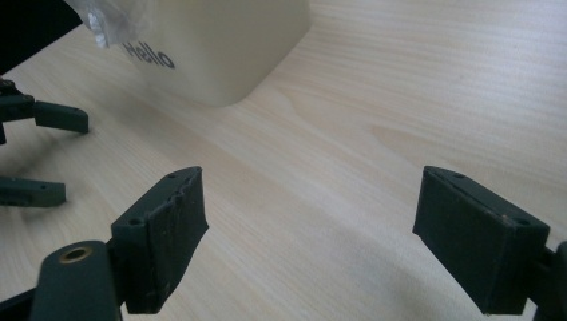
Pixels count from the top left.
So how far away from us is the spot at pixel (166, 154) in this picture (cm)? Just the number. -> 22.8
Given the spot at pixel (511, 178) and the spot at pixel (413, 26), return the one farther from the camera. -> spot at pixel (413, 26)
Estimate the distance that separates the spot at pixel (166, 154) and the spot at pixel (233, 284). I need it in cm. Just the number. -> 12.1
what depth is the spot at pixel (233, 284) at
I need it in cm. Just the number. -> 15.3
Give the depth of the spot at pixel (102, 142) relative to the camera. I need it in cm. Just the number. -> 26.1
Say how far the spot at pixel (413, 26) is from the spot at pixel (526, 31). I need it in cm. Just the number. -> 7.5
